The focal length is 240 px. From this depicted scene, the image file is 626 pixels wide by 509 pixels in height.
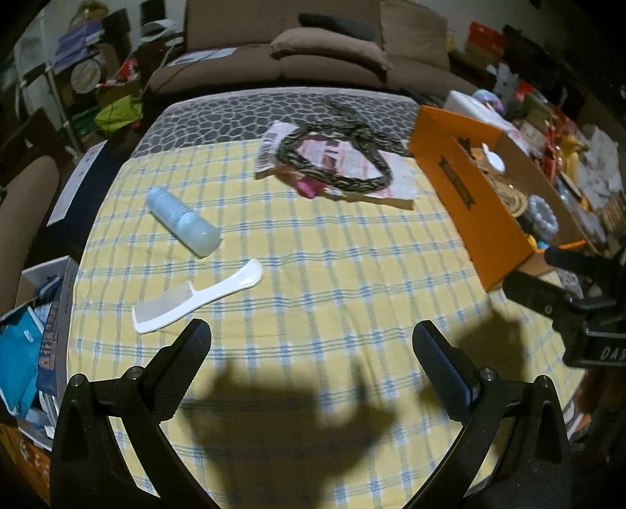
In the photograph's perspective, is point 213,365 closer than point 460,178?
Yes

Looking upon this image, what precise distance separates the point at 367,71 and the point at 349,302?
3.515 feet

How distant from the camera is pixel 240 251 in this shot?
248 millimetres

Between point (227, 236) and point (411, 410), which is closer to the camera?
point (411, 410)

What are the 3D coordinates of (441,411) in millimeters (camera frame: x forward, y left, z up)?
(169, -123, -150)

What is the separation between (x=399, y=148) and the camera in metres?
0.367

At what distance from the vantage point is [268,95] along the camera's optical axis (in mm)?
487

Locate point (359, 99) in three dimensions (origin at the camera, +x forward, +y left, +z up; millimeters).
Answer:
(515, -122, 389)

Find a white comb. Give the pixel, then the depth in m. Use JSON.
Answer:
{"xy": [198, 298], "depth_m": 0.214}

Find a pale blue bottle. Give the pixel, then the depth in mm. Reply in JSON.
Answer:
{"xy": [183, 221], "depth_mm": 227}

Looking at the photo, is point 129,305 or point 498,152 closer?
point 129,305

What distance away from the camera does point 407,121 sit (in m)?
0.475

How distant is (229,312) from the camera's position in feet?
0.696

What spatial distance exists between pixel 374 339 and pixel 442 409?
103mm

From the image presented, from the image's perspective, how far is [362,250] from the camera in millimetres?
261

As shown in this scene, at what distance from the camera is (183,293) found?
215 millimetres

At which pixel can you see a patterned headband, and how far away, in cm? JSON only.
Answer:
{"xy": [337, 165], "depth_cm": 32.6}

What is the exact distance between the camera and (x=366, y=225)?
0.285 meters

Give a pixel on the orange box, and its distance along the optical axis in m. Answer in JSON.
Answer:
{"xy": [473, 196], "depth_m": 0.250}

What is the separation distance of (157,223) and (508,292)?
1.524 feet

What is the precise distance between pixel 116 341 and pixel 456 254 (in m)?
0.409
